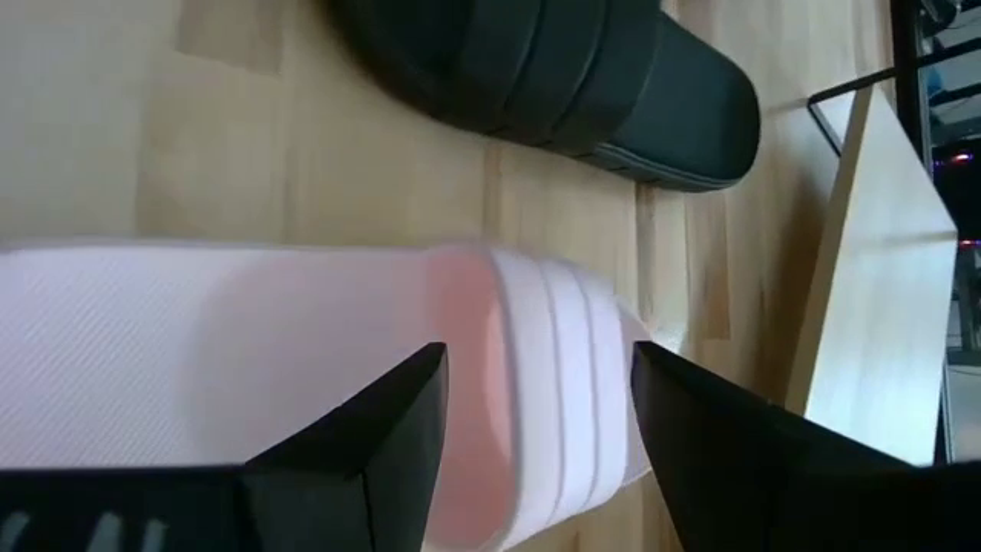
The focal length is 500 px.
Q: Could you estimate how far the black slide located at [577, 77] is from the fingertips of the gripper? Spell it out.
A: five inches
